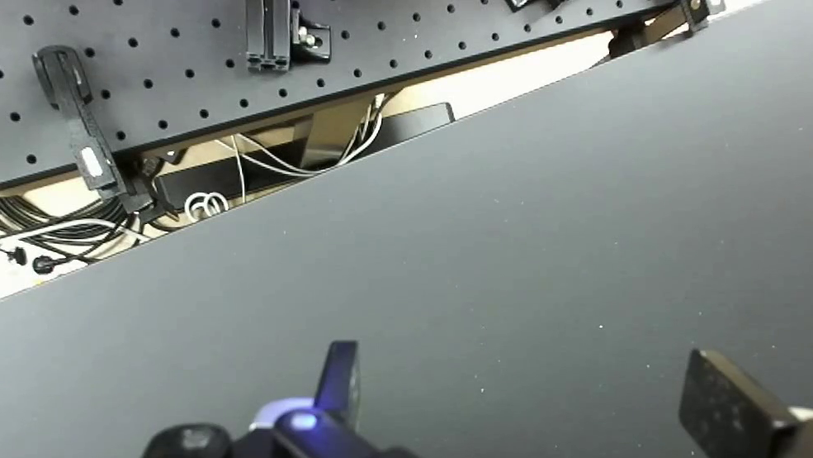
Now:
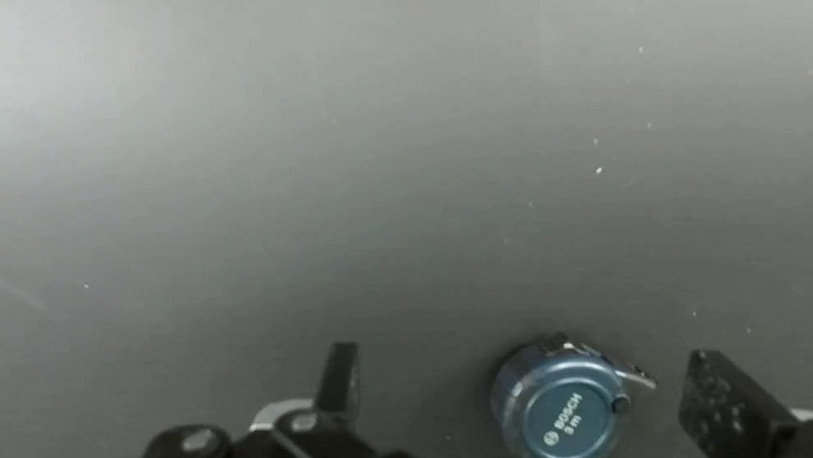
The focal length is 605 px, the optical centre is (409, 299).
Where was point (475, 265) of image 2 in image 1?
[437, 457]
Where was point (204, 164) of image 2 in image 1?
hidden
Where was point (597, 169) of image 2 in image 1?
[484, 387]
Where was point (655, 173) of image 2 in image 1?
[513, 380]
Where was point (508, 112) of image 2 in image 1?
[430, 373]
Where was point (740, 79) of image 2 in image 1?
[537, 323]
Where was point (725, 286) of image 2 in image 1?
[568, 425]
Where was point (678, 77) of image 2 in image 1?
[507, 331]
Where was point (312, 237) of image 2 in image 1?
out of view
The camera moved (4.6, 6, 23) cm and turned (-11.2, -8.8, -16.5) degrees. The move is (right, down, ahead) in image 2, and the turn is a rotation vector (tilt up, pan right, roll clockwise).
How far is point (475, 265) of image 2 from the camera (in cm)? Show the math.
Same point in image 1: (437, 457)
Lens distortion: small
Without the rotation = (437, 457) rotated by (11.2, 8.8, 16.5) degrees = (499, 353)
Shift in y = 353 - 265 = 88 px
Pixels from centre = 353 - 299 = 54 px
Depth = (focal length * move down - pixels from centre * move ahead) / shift = (605 * 6 - 54 * 23) / 88 = (3630 - 1242) / 88 = 2388 / 88 = 27.1 cm
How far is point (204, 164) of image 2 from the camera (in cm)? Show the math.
Same point in image 1: hidden, so can't triangulate
Estimated depth ≈ 26.7 cm
